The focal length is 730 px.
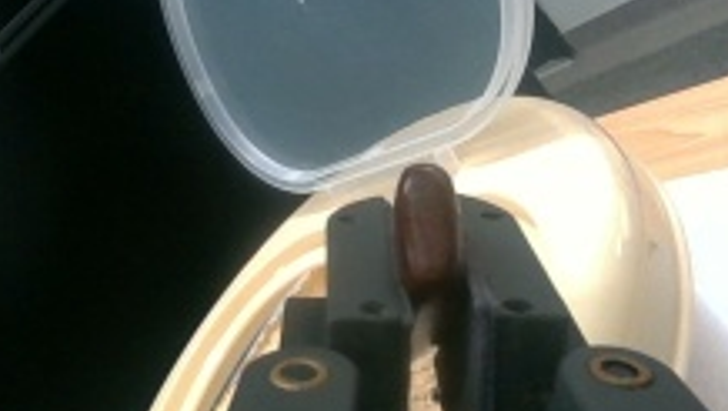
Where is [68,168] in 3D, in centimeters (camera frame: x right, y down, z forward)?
(-48.5, -6.0, 118.0)

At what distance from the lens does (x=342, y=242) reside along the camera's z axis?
0.099 meters

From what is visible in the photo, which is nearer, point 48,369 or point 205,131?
point 48,369

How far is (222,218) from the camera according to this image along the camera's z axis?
133.5 centimetres

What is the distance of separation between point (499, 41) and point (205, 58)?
143 millimetres

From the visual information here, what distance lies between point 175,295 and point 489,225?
3.993 feet

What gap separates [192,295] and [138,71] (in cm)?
40.7

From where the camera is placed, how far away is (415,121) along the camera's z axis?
22.4 cm

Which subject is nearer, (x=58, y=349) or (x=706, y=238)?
(x=706, y=238)

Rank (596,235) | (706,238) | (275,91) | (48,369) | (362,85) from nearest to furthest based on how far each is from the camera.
(596,235)
(362,85)
(275,91)
(706,238)
(48,369)

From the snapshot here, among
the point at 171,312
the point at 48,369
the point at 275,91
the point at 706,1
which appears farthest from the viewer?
the point at 706,1

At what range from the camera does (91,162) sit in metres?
1.204

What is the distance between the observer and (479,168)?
0.677ft

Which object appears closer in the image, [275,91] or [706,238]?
[275,91]

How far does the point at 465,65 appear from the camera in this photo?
0.639 feet

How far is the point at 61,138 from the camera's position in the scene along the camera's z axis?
46.43 inches

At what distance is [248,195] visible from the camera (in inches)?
54.01

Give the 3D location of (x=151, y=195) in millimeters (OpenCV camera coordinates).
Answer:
(-371, -17, 1260)

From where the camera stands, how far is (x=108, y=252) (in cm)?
120.3

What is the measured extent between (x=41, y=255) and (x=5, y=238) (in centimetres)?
6.0

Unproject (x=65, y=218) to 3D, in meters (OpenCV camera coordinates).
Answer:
(-0.486, 0.022, 1.167)

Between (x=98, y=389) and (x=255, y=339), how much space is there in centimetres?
99.8

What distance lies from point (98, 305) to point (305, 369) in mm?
1199
